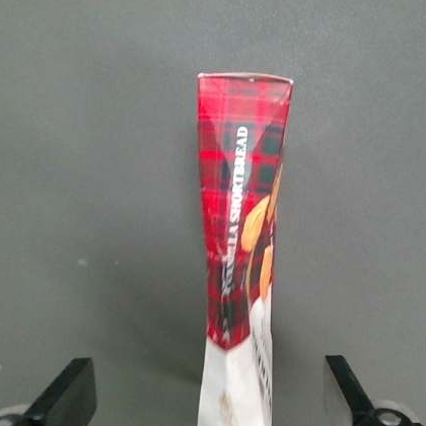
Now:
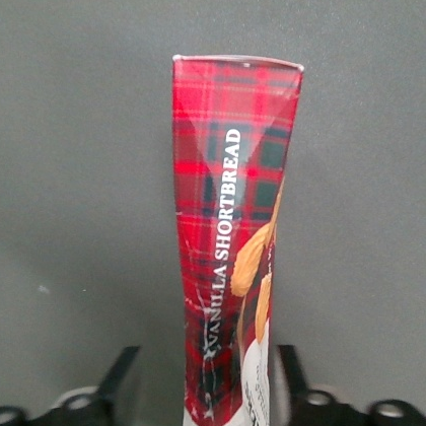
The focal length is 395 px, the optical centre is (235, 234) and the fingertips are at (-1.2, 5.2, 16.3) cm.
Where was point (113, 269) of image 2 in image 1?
[140, 244]
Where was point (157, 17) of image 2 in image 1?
[177, 35]
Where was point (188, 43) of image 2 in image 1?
[202, 55]
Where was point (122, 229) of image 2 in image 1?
[148, 211]
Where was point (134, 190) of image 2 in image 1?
[158, 178]
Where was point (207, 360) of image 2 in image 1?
[224, 296]
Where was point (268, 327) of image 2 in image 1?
[271, 288]
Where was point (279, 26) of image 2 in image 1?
[277, 41]
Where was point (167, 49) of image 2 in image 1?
[185, 61]
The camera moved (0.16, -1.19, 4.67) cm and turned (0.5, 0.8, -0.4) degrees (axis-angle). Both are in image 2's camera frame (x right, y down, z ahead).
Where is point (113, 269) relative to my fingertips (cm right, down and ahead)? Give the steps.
Match in image 1: (140, 244)
Lens distortion: small
Corrected for the turn = (140, 244) rotated by (-0.5, -0.8, 0.4) degrees = (134, 247)
Parallax in y = 247 - 269 = -22 px
Pixels from centre = 247 - 234 = 13 px
Depth = (focal length × move down - pixels from centre × move ahead) / parallax = (395 × (-1.19) - 13 × 4.67) / (-22) = (-470.05 - 60.71) / (-22) = -530.76 / (-22) = 24.1 cm
Right of the camera = (x - centre x) × depth / focal length = (113 - 235) × 24.1 / 395 = -7.4 cm
Down from the camera = (y - centre y) × depth / focal length = (269 - 234) × 24.1 / 395 = 2.1 cm
From the fingertips = (right, down, depth) - fingertips = (-7.4, 2.1, 24.1) - (-1.2, 5.2, 16.3) = (-6.2, -3.1, 7.8) cm
Between the fingers? no
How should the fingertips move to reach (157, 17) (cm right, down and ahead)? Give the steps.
Match in image 1: (177, 35)
Lens distortion: small
Corrected for the turn = (177, 35) rotated by (-0.5, -0.8, 0.4) degrees = (173, 38)
Parallax in y = 38 - 17 = 21 px
Pixels from centre = 38 - 234 = -196 px
Depth = (focal length × move down - pixels from centre × move ahead) / parallax = (395 × (-1.19) - (-196) × 4.67) / 21 = (-470.05 - (-915.32)) / 21 = 445.27 / 21 = 21.2 cm
Right of the camera ≈ -4.2 cm
Down from the camera ≈ -11.8 cm
From the fingertips = (right, down, depth) - fingertips = (-4.2, -11.8, 21.2) - (-1.2, 5.2, 16.3) = (-3.0, -17.0, 4.9) cm
Between the fingers? no
